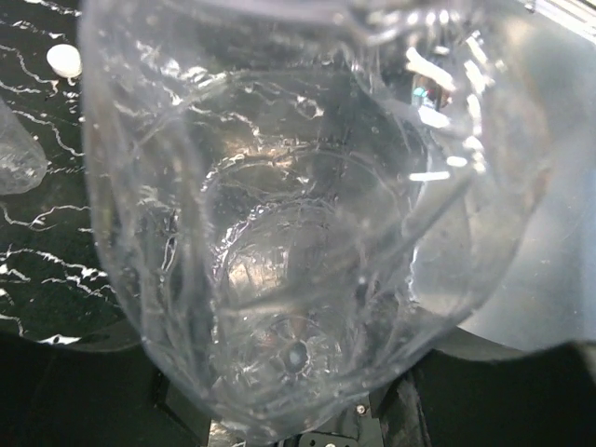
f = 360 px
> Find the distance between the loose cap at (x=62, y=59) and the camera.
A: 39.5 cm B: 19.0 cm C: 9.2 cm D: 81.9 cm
A
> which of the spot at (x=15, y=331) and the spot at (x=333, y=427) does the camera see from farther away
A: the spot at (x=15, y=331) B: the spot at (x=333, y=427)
B
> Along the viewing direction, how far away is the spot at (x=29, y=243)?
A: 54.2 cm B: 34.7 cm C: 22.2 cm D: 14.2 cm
B
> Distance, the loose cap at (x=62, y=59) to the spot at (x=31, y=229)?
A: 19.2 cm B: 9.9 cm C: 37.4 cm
A
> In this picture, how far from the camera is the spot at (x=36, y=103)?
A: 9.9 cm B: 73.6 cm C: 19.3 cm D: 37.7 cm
D
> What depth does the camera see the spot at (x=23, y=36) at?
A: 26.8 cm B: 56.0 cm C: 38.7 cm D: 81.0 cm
C
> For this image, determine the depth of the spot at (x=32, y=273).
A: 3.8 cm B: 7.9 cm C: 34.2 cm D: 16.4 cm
C
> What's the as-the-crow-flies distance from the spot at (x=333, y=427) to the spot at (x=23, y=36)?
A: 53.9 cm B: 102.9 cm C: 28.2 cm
A
